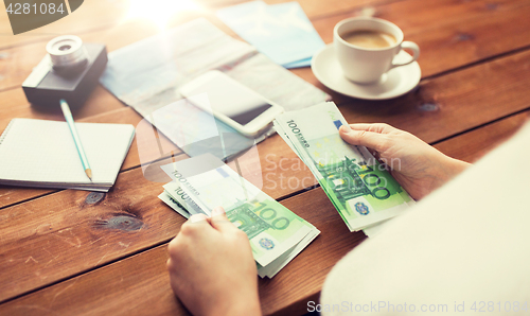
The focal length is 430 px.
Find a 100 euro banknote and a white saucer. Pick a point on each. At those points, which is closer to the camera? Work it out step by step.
100 euro banknote: at (342, 167), depth ≈ 39.7 cm
White saucer: at (365, 91), depth ≈ 49.8 cm
Depths: 39.7 < 49.8
Answer: 100 euro banknote
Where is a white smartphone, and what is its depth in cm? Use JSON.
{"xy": [231, 102], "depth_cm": 46.7}
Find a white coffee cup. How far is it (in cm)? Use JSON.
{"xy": [369, 56], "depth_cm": 47.1}
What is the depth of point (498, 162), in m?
0.24
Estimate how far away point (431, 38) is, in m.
0.59
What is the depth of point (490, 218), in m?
0.24
